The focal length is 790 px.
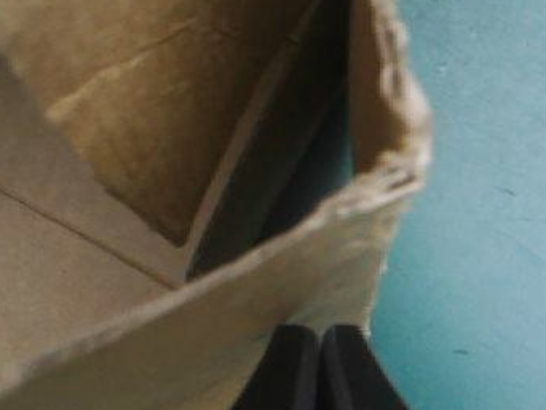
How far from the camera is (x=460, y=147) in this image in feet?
0.888

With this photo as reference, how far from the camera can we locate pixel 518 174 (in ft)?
0.875

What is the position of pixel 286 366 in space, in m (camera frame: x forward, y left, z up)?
(0.104, -0.002, -0.021)

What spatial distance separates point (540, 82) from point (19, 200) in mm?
190

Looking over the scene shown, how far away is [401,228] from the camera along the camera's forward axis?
0.270 m

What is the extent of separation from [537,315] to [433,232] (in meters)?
0.043

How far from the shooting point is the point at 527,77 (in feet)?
0.888

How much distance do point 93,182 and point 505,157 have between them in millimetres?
146

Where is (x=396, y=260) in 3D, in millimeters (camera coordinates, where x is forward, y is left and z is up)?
(268, -42, -19)

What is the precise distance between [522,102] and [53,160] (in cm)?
16.9

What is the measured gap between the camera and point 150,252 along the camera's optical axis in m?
0.281

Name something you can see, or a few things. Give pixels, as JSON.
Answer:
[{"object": "box", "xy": [120, 354]}]

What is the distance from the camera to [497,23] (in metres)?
0.275

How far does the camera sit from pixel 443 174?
270mm

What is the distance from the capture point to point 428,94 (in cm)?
27.5
